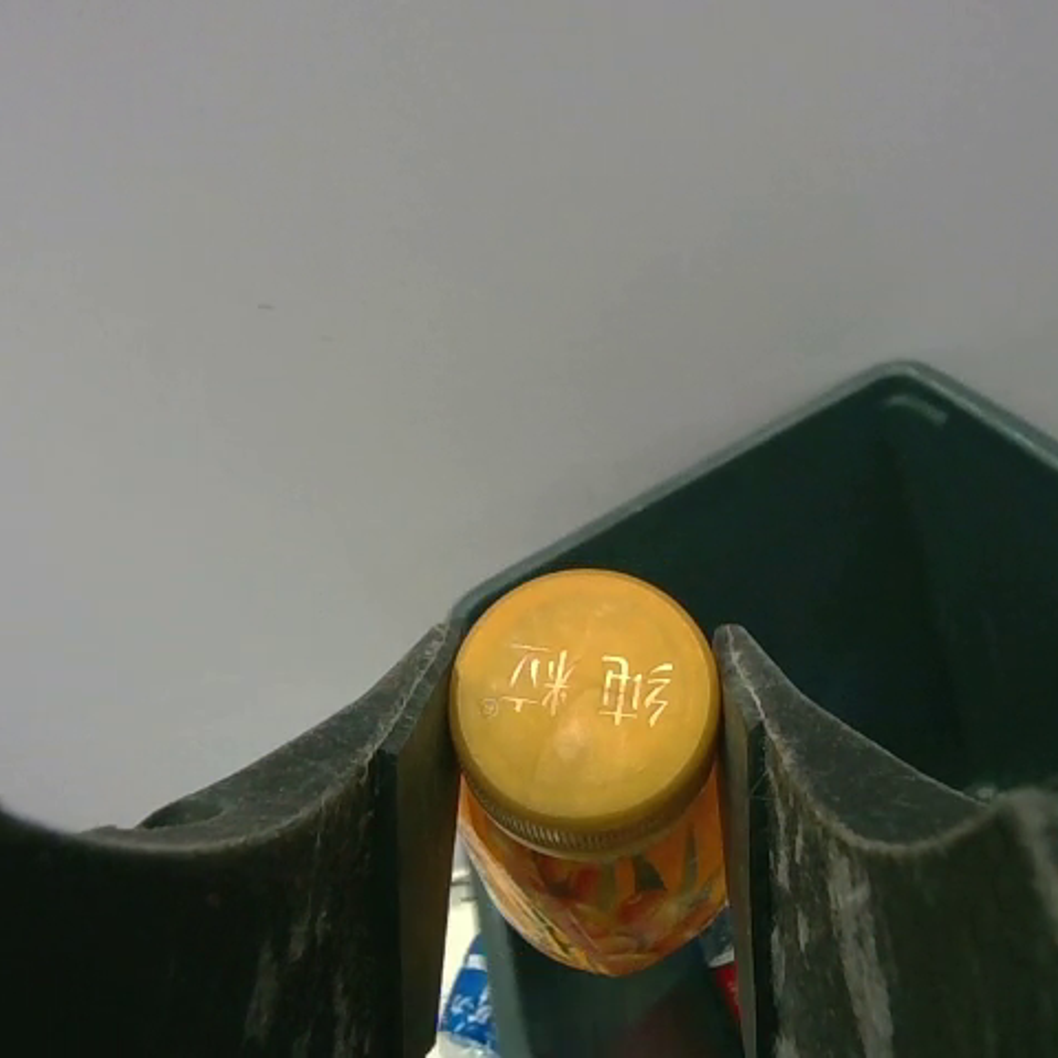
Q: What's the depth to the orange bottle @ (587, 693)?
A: 4.7 inches.
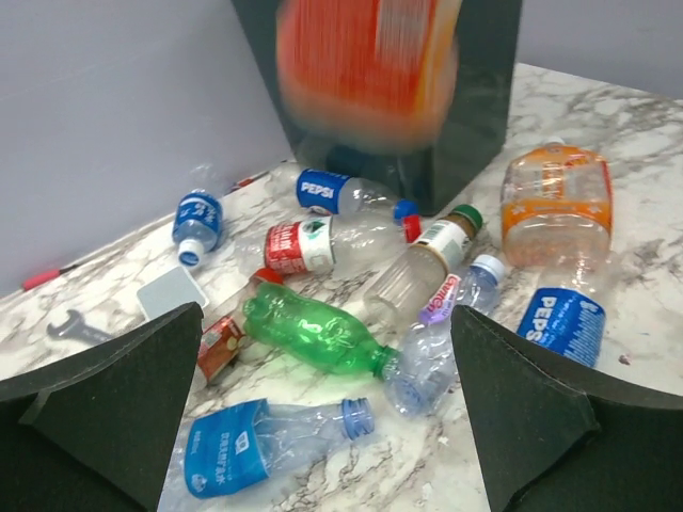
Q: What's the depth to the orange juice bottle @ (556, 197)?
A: 16.7 inches.
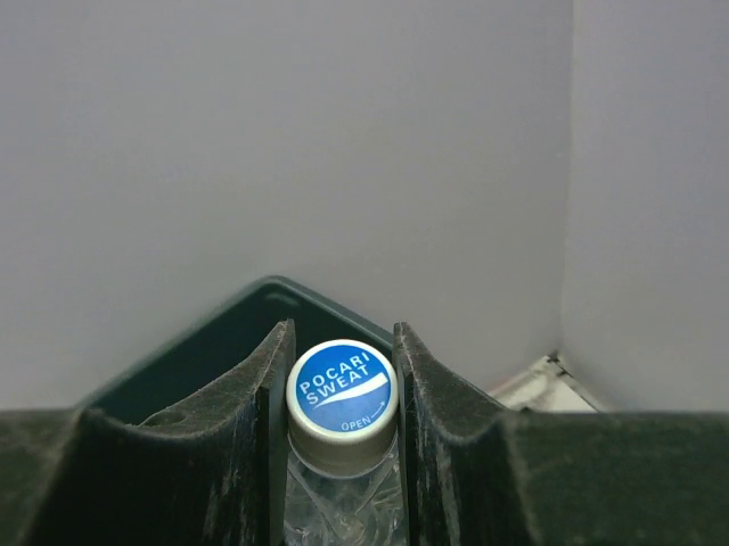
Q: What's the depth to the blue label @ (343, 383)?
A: 4.4 inches.
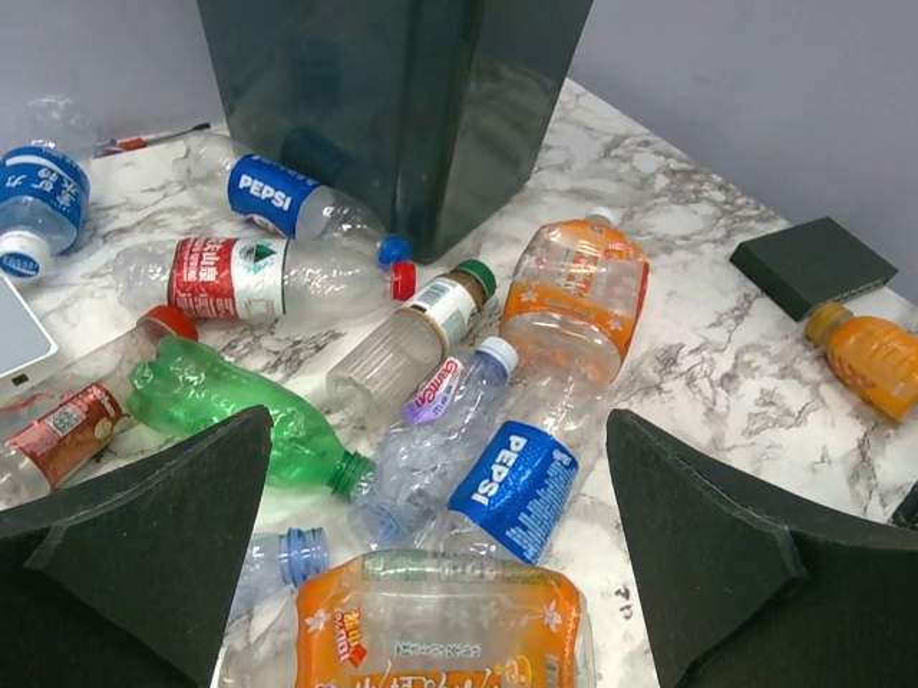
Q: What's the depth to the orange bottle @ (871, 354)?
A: 19.2 inches.
